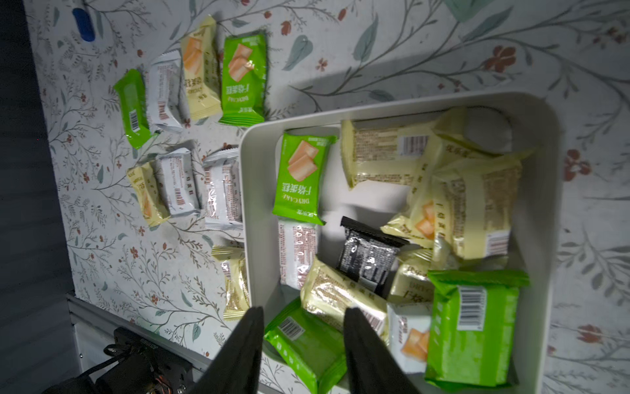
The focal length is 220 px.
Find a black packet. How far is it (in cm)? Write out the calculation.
Location: (370, 248)
Opposite edges: (350, 278), (376, 228)
Span in the image = sqrt((376 - 350)^2 + (278 - 228)^2) = 56 px
Actual span ≈ 4.7 cm
Distance from the camera = focal length * actual span / span in the image = 220 * 4.7 / 56 = 18.5 cm
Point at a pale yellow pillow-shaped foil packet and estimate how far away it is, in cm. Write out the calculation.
Location: (198, 43)
Opposite edges: (183, 68), (218, 66)
Span in the image = sqrt((218 - 183)^2 + (68 - 66)^2) = 35 px
Actual span ≈ 3.8 cm
Distance from the camera = focal length * actual span / span in the image = 220 * 3.8 / 35 = 23.9 cm
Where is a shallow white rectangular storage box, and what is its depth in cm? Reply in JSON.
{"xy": [530, 129], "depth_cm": 12.3}
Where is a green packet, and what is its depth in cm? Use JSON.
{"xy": [307, 342], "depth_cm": 17.5}
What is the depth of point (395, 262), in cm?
18.1
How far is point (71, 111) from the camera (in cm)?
39.1
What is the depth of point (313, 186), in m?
0.185
